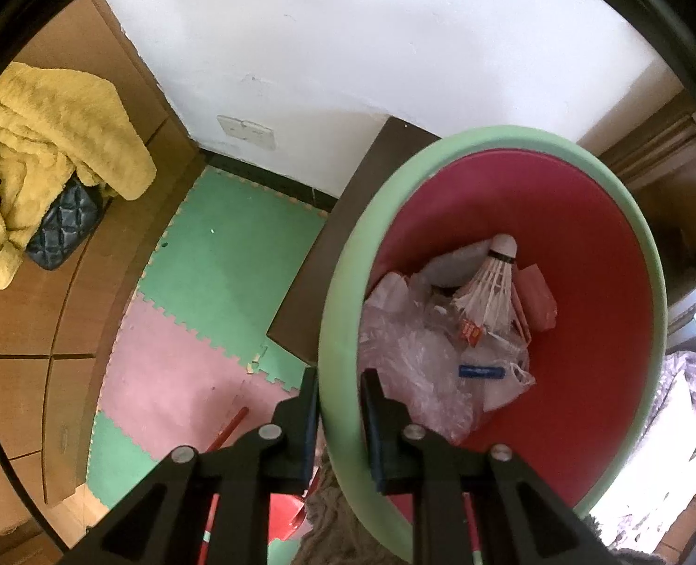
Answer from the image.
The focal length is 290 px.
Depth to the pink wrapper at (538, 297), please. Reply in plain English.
The depth is 23.3 cm.

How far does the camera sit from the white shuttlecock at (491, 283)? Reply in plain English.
Close to 22.8 cm.

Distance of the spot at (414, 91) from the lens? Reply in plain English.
I'd estimate 34.1 cm.

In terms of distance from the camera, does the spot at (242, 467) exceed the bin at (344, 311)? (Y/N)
N

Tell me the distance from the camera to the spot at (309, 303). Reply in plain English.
Around 33.8 cm.

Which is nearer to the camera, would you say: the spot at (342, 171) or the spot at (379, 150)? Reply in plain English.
The spot at (379, 150) sits closer.

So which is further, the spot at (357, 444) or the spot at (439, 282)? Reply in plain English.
The spot at (439, 282) is the farther one.

